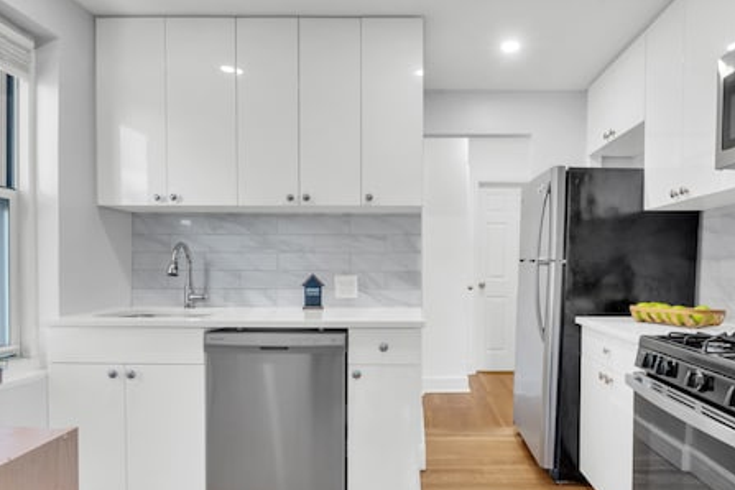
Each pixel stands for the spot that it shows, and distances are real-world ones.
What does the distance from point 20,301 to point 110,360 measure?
0.53 meters

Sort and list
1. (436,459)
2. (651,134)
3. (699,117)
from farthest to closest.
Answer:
(436,459)
(651,134)
(699,117)

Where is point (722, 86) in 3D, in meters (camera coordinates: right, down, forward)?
(1.26, -0.56, 1.85)

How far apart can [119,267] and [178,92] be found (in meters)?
1.01

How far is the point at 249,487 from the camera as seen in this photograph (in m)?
2.40

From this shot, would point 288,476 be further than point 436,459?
No

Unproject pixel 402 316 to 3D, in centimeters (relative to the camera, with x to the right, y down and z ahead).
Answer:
(17, 35, 259)

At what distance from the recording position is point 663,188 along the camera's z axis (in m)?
2.44

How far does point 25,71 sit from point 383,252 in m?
1.90

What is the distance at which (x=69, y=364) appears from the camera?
2538 mm

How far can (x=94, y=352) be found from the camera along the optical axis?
2531mm

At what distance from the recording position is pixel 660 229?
2680mm

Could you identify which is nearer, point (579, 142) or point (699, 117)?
point (699, 117)

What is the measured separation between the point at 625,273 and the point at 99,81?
290cm

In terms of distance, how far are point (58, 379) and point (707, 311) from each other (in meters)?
2.93

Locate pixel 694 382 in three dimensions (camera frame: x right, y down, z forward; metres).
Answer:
(0.94, 0.39, 1.45)

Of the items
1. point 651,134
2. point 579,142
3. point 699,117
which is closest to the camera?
point 699,117

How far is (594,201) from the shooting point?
270cm

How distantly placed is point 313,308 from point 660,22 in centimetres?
231

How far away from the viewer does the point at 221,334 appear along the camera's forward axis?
8.01 ft

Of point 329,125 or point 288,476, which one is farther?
point 329,125

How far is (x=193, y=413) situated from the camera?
2455 millimetres

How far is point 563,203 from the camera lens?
273 centimetres
